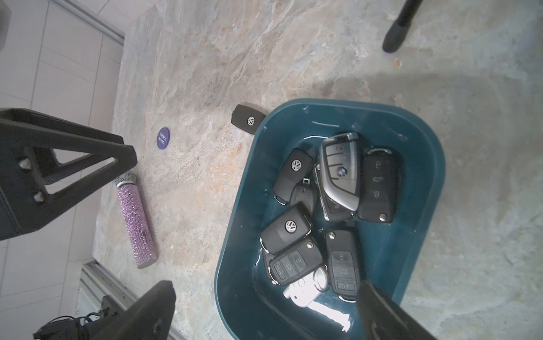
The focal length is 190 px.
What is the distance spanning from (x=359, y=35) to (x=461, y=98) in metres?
0.126

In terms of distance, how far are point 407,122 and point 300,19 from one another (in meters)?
0.232

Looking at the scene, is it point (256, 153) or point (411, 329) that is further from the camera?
point (256, 153)

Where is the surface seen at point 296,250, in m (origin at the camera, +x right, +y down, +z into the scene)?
(0.038, 0.076, 0.220)

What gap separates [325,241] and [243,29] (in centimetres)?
36.0

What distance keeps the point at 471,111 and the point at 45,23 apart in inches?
39.28

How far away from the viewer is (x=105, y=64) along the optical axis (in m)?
0.682

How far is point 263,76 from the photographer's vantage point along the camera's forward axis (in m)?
0.307

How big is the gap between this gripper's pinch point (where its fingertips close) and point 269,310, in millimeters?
188

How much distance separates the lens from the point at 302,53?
0.892 ft

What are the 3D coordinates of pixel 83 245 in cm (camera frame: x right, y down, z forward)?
(-61.9, 21.0, 65.1)

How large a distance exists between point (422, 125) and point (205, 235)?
1.080 feet

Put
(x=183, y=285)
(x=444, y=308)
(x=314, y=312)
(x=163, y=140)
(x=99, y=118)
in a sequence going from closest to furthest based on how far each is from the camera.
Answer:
(x=444, y=308) → (x=314, y=312) → (x=183, y=285) → (x=163, y=140) → (x=99, y=118)

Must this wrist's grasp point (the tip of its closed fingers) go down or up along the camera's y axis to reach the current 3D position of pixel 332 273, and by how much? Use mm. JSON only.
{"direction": "down", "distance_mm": 42}

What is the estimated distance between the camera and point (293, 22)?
0.285 metres

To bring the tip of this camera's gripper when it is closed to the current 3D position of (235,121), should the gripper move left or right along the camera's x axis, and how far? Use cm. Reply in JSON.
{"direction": "left", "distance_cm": 4.6}

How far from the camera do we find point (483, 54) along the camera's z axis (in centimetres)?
17.0

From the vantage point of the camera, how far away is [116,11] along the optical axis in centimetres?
61.2

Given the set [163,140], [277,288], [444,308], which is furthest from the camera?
[163,140]

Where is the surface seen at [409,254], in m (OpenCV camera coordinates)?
(0.102, 0.048, 0.132)

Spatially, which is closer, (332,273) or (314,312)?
(332,273)

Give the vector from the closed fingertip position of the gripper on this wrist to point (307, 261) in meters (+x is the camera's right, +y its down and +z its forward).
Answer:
(0.049, 0.035, 0.119)

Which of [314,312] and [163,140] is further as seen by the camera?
[163,140]

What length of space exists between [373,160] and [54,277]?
36.69 inches

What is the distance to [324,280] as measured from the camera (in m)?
0.212

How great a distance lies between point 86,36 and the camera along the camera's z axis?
2.093 feet

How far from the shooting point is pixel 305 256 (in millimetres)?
216
